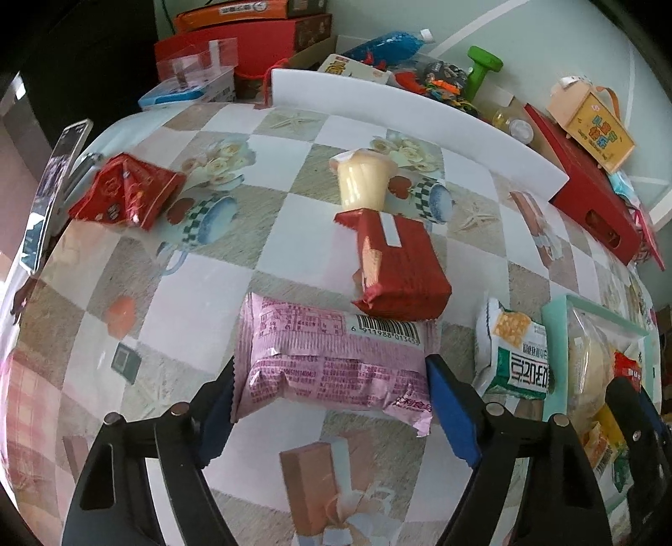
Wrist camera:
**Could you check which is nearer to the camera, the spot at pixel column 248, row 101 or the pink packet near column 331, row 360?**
pink packet near column 331, row 360

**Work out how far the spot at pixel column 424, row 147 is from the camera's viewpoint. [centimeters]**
23

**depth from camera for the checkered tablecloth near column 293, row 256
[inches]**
6

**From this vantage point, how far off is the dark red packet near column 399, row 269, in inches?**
5

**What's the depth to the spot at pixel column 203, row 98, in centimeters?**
26

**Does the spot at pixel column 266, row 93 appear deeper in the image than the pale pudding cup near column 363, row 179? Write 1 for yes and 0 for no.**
1

